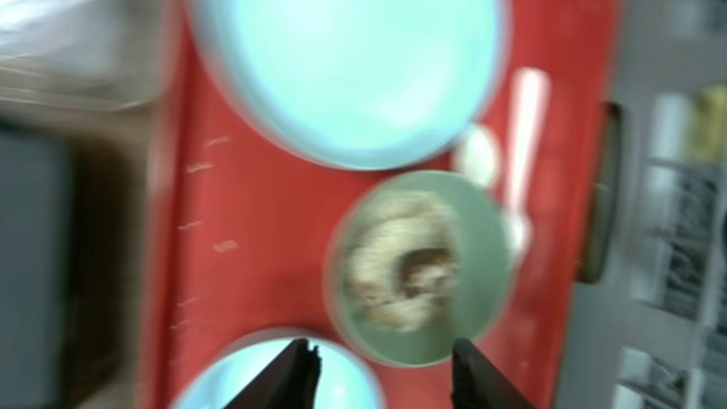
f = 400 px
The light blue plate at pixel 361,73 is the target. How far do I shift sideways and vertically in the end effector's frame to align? left: 1.5 cm; up: 4.2 cm
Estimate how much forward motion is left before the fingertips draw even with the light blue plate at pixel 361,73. 19.9 cm
